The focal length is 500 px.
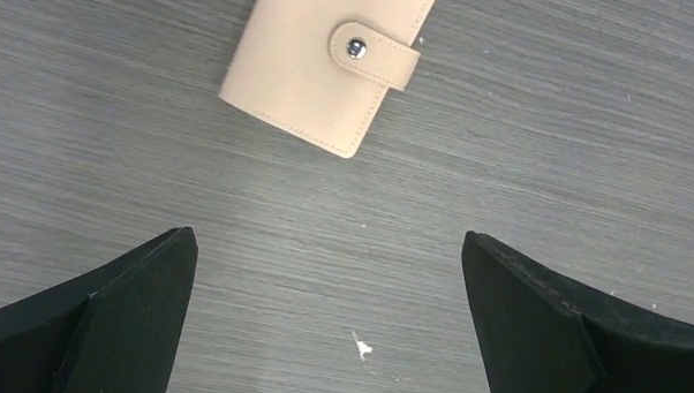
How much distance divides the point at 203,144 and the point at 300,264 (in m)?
0.09

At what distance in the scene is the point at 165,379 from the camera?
12.4 centimetres

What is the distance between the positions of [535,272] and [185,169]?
0.678 ft

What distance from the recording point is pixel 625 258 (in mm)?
323

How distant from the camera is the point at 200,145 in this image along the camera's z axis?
26.3 cm

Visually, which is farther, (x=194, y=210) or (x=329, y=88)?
(x=194, y=210)

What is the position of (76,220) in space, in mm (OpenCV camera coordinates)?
(-147, 13, 267)

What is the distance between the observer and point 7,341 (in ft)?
0.21

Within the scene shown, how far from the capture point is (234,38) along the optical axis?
248mm

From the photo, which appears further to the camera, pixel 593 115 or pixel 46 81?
pixel 593 115

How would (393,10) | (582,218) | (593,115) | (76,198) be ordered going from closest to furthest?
(393,10)
(76,198)
(593,115)
(582,218)

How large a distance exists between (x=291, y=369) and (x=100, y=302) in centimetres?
24.4

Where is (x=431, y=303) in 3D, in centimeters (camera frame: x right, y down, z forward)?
(5.3, 6.6, 31.4)

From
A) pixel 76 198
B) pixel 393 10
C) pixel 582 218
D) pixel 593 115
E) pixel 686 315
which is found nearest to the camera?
pixel 393 10

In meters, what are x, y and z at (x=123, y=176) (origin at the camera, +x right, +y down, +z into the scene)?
(-0.119, -0.011, 0.263)

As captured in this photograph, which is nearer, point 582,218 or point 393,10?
point 393,10

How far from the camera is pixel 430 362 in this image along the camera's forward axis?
1.076 feet

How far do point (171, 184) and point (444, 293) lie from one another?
175mm

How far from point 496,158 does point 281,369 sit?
0.18 m

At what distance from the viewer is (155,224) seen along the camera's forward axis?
27.4 centimetres

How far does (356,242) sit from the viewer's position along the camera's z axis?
294 millimetres

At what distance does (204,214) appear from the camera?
27.6cm

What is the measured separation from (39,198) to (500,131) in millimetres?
255
